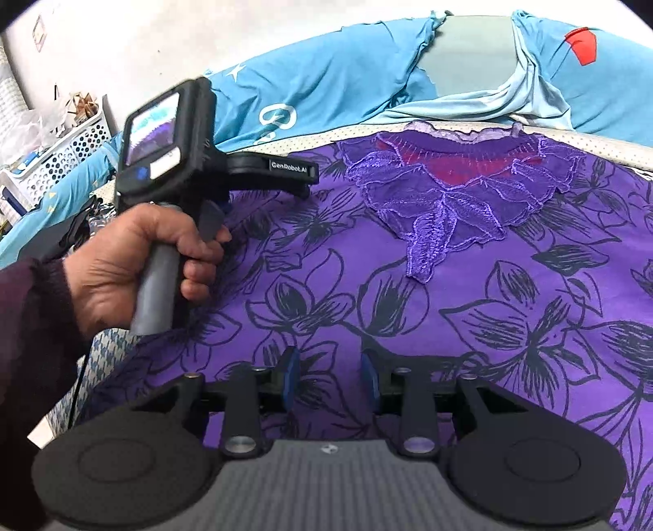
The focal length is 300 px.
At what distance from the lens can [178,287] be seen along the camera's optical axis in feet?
0.66

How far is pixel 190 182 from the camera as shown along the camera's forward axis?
0.615 feet

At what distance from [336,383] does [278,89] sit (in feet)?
1.47

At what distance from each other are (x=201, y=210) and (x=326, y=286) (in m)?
0.12

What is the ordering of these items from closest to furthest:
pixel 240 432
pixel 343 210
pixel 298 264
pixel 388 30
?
pixel 240 432 < pixel 298 264 < pixel 343 210 < pixel 388 30

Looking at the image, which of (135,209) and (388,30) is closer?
(135,209)

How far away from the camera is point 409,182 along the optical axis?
10.31 inches

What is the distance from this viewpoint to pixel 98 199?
500mm

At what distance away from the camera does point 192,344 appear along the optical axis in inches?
8.54

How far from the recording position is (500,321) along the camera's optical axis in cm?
16.1

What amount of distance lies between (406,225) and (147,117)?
0.23 metres

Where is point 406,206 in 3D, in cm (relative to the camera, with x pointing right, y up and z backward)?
(6.6, 6.3, -24.1)

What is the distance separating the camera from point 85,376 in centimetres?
25.5

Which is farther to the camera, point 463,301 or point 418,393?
point 463,301

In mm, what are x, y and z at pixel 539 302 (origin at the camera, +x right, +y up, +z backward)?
(133, -12, -158)

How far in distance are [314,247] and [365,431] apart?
0.15m

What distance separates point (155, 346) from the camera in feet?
0.74

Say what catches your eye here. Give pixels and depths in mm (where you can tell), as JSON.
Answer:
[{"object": "white perforated basket", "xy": [61, 159]}, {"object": "purple floral garment", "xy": [469, 294], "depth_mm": 182}]
